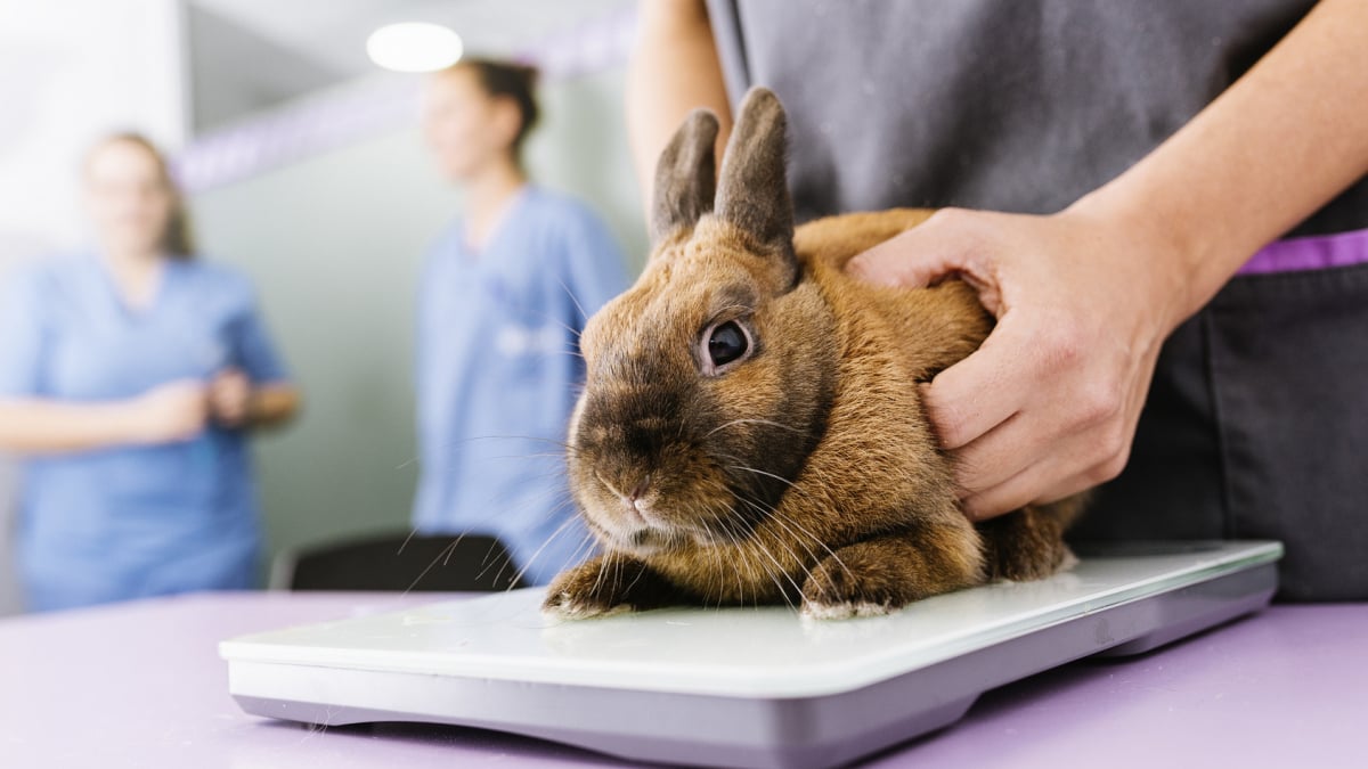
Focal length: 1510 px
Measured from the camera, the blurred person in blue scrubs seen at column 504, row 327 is nine feet away.
